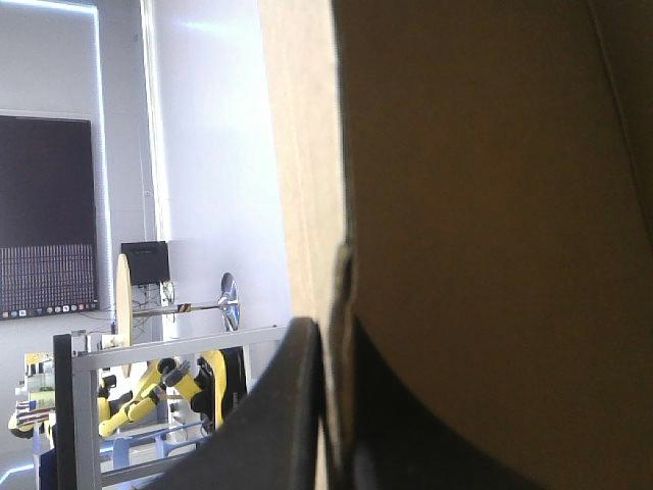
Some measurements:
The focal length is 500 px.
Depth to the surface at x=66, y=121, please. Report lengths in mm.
Close to 4103 mm.
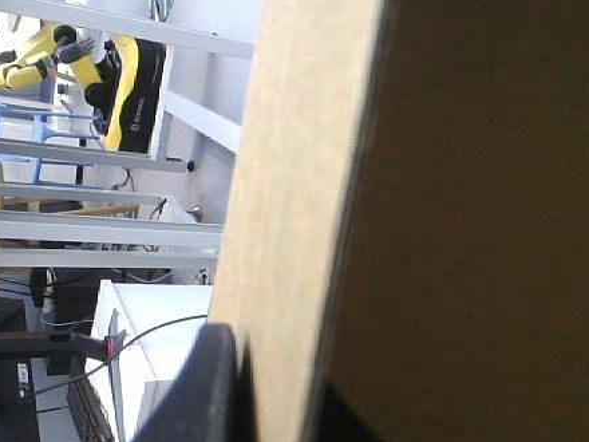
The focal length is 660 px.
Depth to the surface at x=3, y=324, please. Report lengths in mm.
Close to 1703 mm.
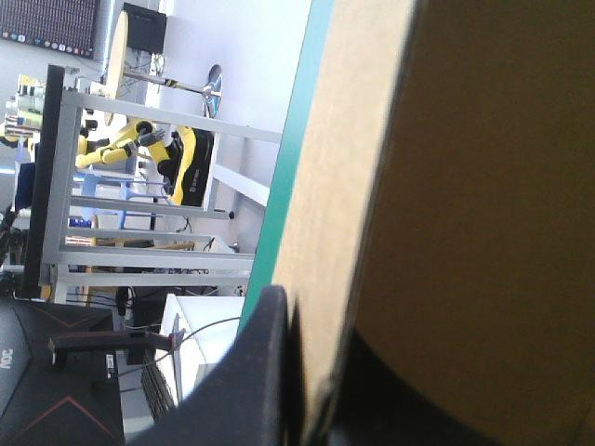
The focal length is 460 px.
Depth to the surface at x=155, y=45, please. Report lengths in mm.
Close to 4425 mm.
